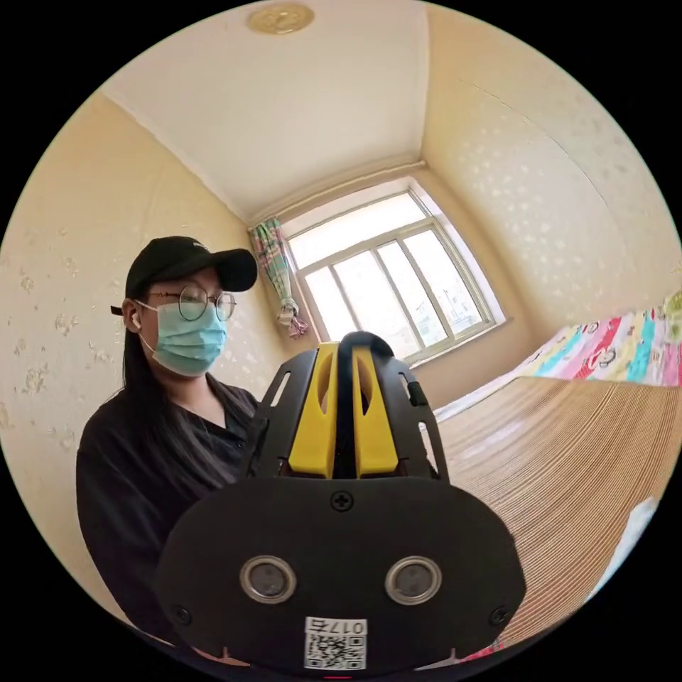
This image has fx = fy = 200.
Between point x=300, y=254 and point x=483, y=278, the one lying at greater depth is point x=300, y=254.
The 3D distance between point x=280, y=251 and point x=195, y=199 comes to 3 feet.
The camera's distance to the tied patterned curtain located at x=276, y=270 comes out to 6 feet.
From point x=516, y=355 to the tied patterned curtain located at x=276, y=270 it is 8 feet.
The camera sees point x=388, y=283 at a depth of 6 feet.
